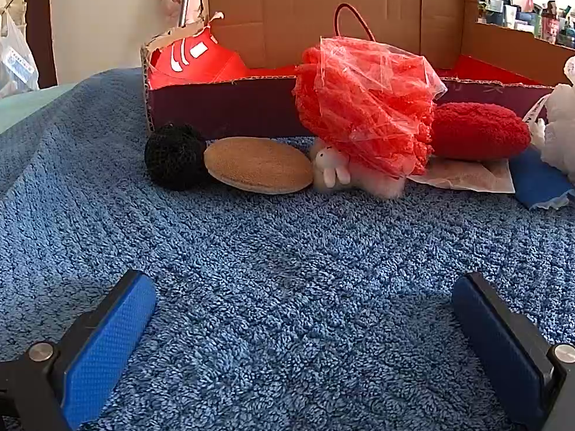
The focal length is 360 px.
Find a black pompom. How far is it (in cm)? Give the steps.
Location: (176, 146)
Edge pixels: (173, 124), (177, 189)
Size in the image = √((177 − 173)² + (189 − 124)²) = 65 px
Physical size ≈ 3.2 cm
Distance from the camera = focal length × physical size ÷ size in the image = 360 × 3.2 ÷ 65 = 17.7 cm
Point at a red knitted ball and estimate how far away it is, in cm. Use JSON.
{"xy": [465, 130], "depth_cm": 17.1}
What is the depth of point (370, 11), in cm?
43.4
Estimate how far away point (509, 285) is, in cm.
10.7
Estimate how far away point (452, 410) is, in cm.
6.8
